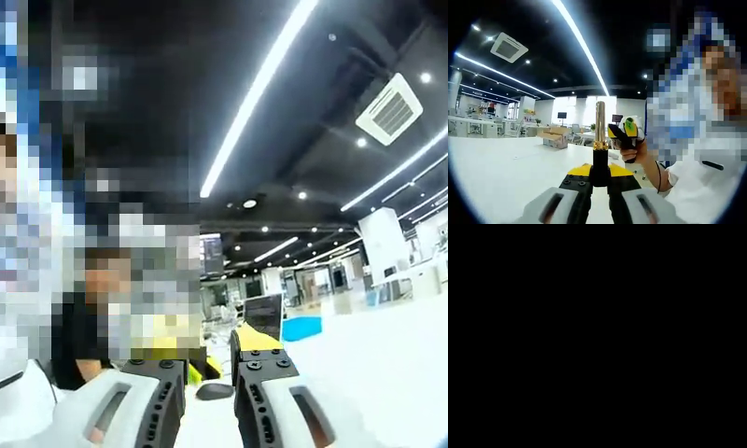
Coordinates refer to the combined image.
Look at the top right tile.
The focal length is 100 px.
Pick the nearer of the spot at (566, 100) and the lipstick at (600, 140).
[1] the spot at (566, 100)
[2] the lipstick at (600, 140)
[2]
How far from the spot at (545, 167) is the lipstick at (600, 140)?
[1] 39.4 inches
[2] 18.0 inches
[2]
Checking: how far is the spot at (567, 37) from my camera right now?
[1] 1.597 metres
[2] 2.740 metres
[1]
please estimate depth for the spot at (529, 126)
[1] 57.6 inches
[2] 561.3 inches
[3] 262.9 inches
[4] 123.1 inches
[4]
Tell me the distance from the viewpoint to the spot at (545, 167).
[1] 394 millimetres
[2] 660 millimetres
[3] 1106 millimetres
[1]
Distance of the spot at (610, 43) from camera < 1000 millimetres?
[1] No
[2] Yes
[1]
